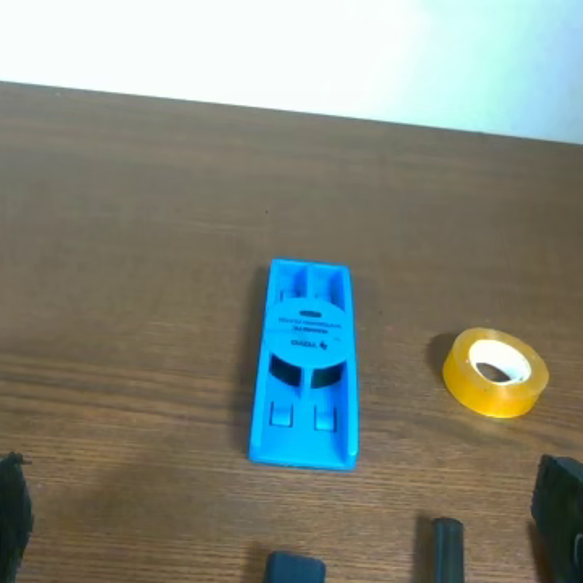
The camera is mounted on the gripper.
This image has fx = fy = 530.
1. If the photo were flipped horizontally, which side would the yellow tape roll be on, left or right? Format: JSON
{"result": "left"}
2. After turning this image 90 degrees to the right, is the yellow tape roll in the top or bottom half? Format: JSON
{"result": "bottom"}
